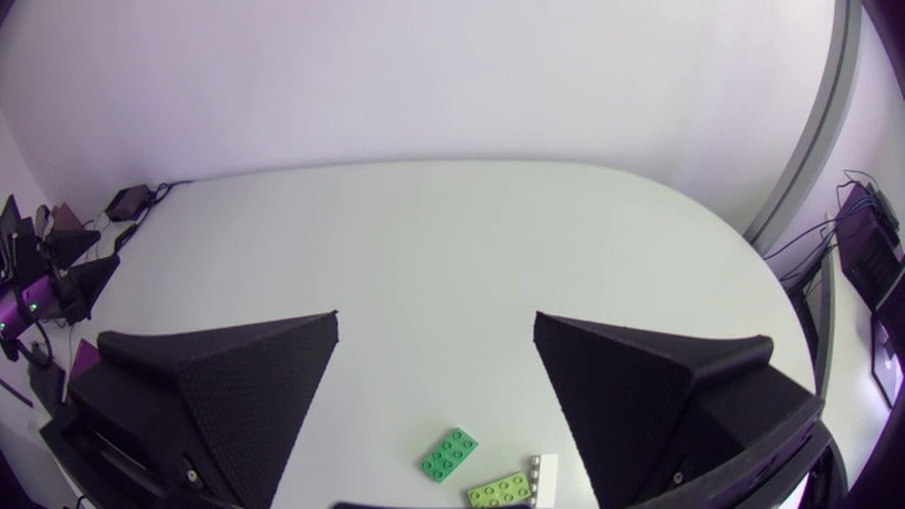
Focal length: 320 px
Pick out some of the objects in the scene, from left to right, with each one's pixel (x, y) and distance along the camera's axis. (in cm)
- lime green toy brick: [457, 446]; 29.4 cm
- lime green toy brick: [514, 488]; 25.6 cm

